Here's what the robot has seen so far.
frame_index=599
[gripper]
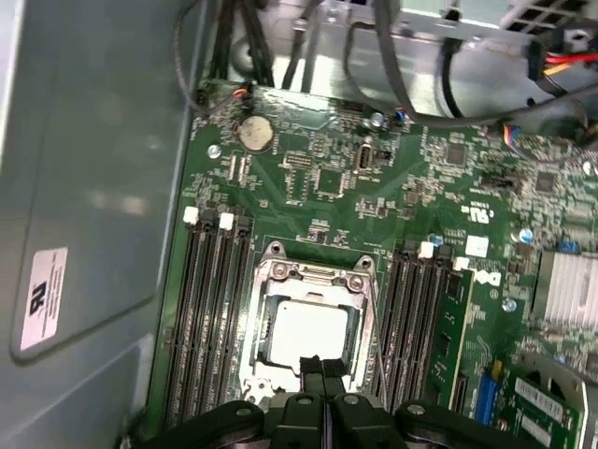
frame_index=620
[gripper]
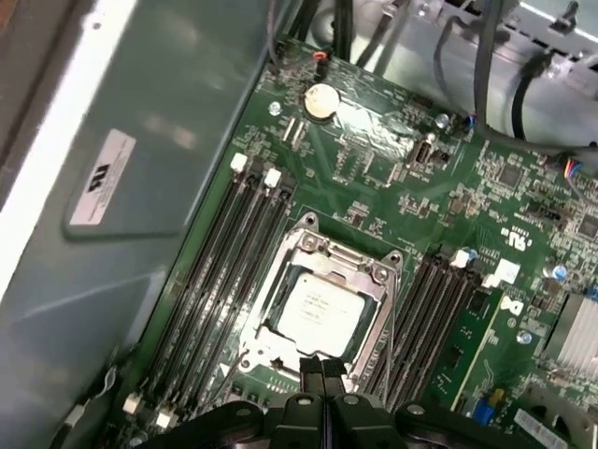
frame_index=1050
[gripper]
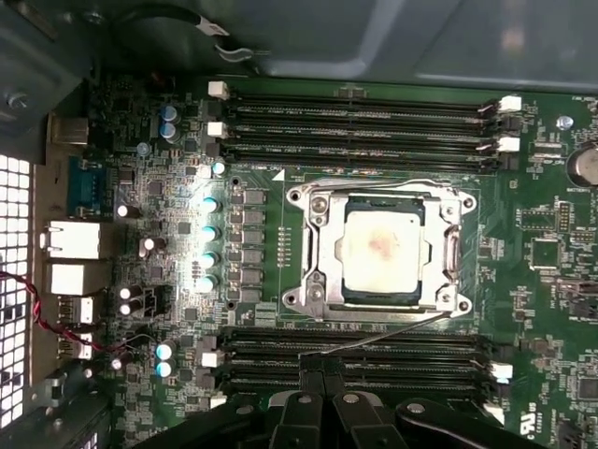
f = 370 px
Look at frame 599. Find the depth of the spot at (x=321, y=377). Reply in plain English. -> The camera is 0.133 m from the spot at (x=321, y=377).
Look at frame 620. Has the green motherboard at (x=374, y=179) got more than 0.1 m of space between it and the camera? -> Yes.
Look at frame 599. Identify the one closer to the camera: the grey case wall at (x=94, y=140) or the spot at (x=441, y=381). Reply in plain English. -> Closer: the grey case wall at (x=94, y=140)
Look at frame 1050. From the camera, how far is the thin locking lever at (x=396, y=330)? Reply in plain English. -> The camera is 0.199 m from the thin locking lever at (x=396, y=330).
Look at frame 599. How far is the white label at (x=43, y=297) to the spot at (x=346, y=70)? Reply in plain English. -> About 0.200 m.
